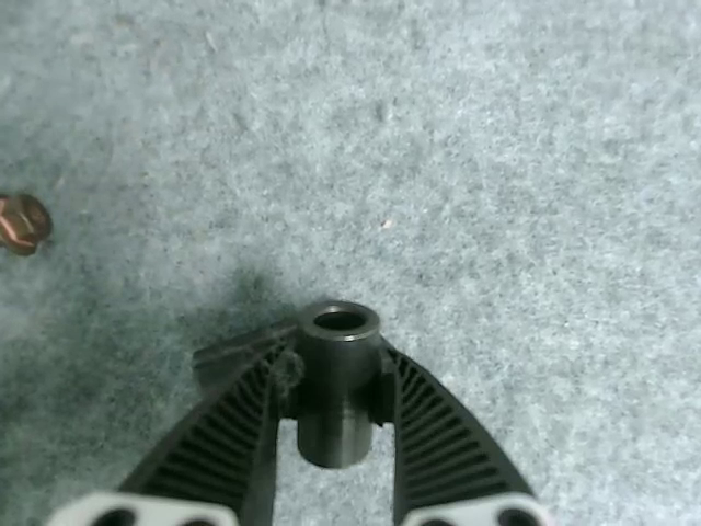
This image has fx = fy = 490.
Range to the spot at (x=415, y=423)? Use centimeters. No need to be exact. 10 centimeters
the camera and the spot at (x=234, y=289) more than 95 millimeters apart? yep
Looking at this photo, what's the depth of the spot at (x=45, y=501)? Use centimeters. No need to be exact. 14 centimeters
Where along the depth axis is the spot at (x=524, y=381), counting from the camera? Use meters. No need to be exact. 0.16 meters
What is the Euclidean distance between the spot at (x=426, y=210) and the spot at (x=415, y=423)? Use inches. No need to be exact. 3 inches
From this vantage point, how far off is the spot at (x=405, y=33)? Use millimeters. 182 millimeters
